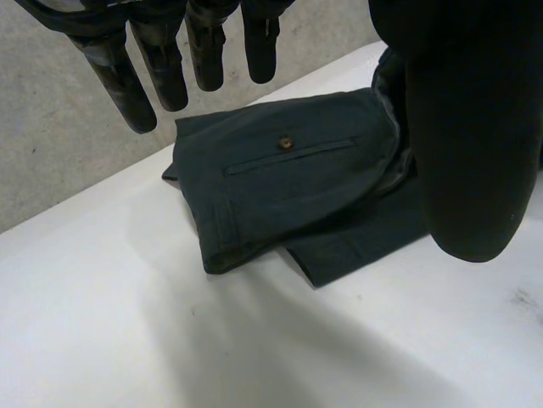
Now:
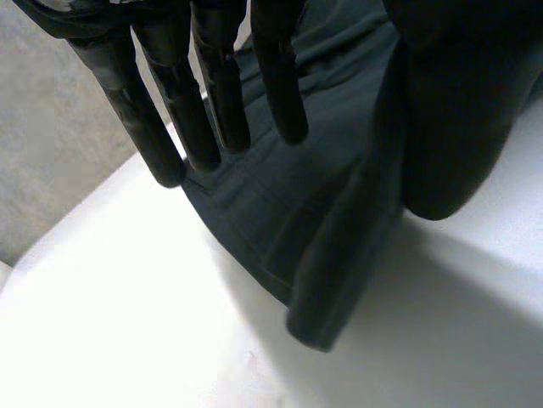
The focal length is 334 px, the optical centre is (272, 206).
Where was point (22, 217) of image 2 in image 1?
out of view
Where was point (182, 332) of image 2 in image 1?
out of view
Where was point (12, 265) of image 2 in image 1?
out of view
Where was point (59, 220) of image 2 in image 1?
out of view
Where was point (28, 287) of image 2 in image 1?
out of view
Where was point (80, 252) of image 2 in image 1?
out of view
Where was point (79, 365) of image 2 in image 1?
out of view
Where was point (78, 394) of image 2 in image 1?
out of view
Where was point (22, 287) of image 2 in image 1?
out of view
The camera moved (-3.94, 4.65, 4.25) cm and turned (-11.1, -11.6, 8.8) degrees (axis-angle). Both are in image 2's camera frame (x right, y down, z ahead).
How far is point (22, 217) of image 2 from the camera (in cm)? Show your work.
Same point in image 1: out of view, so can't triangulate
Depth ≈ 58.6 cm
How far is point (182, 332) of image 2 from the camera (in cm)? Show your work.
Same point in image 1: out of view, so can't triangulate
Depth ≈ 27.5 cm
